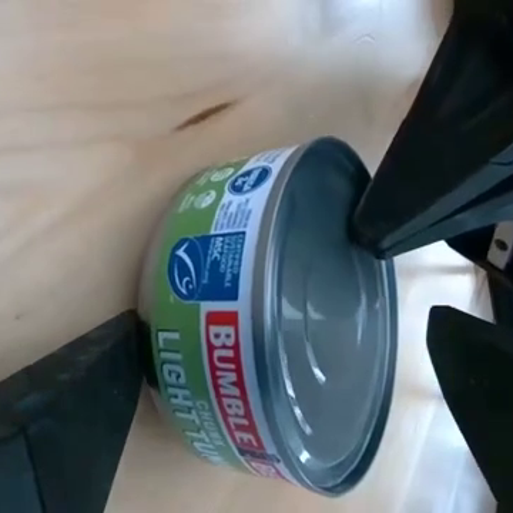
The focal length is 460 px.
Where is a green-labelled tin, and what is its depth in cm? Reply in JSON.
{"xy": [268, 298], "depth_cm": 9.1}
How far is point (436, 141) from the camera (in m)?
0.124
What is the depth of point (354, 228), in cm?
12.7
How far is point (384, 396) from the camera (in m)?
0.135
